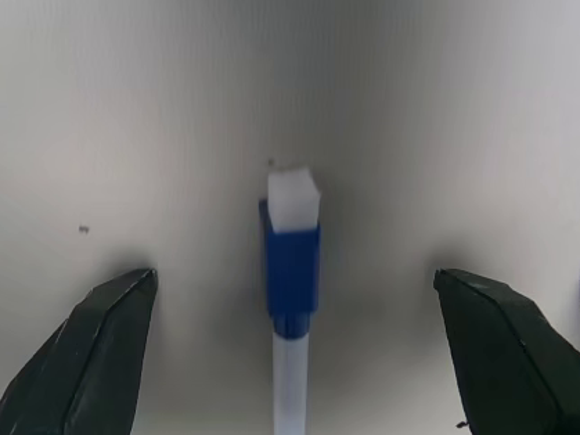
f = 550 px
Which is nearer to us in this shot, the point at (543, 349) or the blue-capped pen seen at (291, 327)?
the point at (543, 349)
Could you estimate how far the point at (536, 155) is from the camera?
11.8 cm
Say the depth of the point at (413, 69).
10.3 cm
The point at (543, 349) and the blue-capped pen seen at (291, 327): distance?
5.4 cm
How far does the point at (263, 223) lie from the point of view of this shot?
11.4 cm
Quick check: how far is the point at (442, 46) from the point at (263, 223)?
4.7 cm
